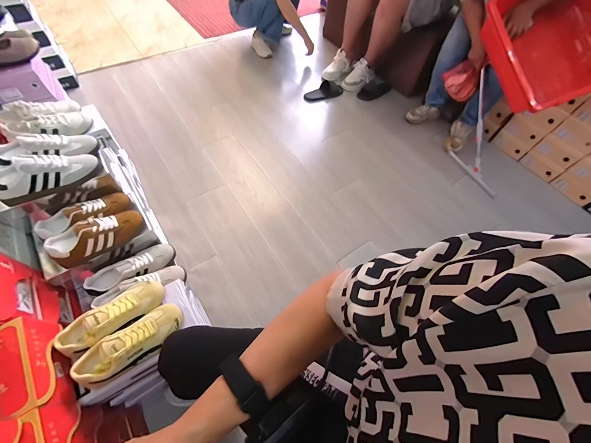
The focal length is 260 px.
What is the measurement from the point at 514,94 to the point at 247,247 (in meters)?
1.330

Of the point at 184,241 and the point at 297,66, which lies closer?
the point at 184,241

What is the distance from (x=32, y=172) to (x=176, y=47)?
166.3cm

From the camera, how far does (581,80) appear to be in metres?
1.061

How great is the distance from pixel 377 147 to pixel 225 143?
85.6cm

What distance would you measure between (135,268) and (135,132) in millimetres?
979

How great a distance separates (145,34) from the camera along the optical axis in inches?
74.86

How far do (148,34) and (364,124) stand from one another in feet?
5.717

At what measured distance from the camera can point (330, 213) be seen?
121.7 centimetres

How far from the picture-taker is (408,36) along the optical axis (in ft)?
5.071

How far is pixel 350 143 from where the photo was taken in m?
1.483

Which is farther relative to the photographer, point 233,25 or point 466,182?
point 233,25

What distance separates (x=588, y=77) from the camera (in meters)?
1.041

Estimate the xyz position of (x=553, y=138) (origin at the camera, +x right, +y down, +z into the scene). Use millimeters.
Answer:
(1281, -411, 1280)

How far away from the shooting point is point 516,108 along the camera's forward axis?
1135 millimetres

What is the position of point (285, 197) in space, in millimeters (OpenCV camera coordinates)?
(-46, -113, 1238)

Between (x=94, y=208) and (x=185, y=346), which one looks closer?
(x=185, y=346)

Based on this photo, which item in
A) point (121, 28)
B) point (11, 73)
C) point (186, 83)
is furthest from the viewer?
point (121, 28)

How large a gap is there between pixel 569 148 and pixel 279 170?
1409 millimetres

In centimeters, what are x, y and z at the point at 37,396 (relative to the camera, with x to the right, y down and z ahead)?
(-46.8, 31.8, 46.7)

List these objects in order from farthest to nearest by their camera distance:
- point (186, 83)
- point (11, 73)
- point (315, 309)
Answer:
point (186, 83) > point (11, 73) > point (315, 309)

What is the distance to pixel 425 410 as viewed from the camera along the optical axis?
0.552ft

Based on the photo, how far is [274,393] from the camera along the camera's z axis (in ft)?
0.879
